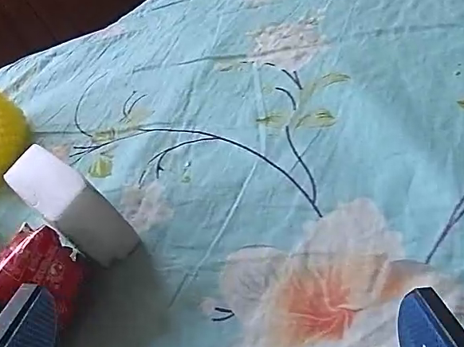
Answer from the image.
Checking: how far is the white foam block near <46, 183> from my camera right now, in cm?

24 cm

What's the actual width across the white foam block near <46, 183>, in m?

0.03 m

